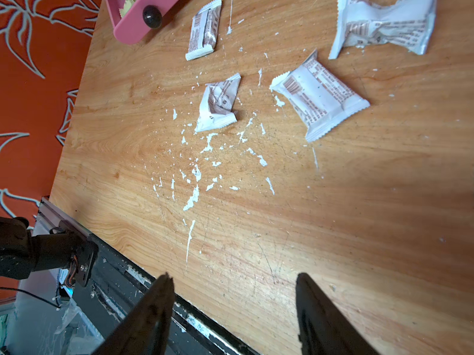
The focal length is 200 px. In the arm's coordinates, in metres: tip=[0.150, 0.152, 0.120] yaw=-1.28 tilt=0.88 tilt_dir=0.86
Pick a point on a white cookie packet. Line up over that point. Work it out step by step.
White cookie packet: pixel (324, 101)
Going straight down, the gripper lands at: (300, 256)
Gap right in the image ≈ 0.035 m
Gap up in the image ≈ 0.125 m
Image right, in the arm's axes = (cos(yaw), sin(yaw)) = (cos(-1.28), sin(-1.28)) = (0.287, -0.958)
Image up, in the arm's axes = (-sin(yaw), cos(yaw)) = (0.958, 0.287)
Move = gap right × image right + gap up × image up = 0.035 × (0.287, -0.958) + 0.125 × (0.958, 0.287) = (0.130, 0.002) m
Goal = tip + move = (0.150, 0.152) + (0.130, 0.002) = (0.280, 0.154) m
Length of the move = √(0.130² + 0.002²) = 0.130 m
Already lined up (within 0.02 m)? 0.130 ≥ 0.02, so no
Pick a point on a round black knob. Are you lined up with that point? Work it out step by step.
Round black knob: pixel (152, 13)
Going straight down, the gripper lands at: (300, 256)
Gap right in the image ≈ -0.207 m
Gap up in the image ≈ 0.347 m
Image right, in the arm's axes = (cos(yaw), sin(yaw)) = (cos(-1.28), sin(-1.28)) = (0.287, -0.958)
Image up, in the arm's axes = (-sin(yaw), cos(yaw)) = (0.958, 0.287)
Move = gap right × image right + gap up × image up = -0.207 × (0.287, -0.958) + 0.347 × (0.958, 0.287) = (0.273, 0.298) m
Goal = tip + move = (0.150, 0.152) + (0.273, 0.298) = (0.423, 0.450) m
Length of the move = √(0.273² + 0.298²) = 0.404 m
Lined up (within 0.02 m)? 0.404 ≥ 0.02, so no
